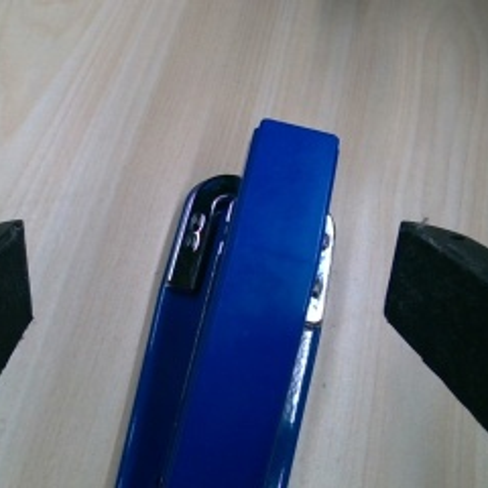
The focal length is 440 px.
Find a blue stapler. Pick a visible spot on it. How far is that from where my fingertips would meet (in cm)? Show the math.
Where the fingertips would meet: at (220, 252), depth ≈ 11.2 cm
Blue stapler: at (232, 338), depth ≈ 10.9 cm
Forward = object depth − fingertip depth = 10.9 − 11.2 = -0.3 cm
Right of the fingertips ≈ 0.3 cm
Down from the fingertips ≈ 2.1 cm
Distance = √(forward² + right² + down²) = √((-0.3)² + 0.3² + 2.1²) = 2.1 cm
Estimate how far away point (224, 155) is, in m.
0.184
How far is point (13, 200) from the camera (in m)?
0.174
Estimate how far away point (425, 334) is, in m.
0.088
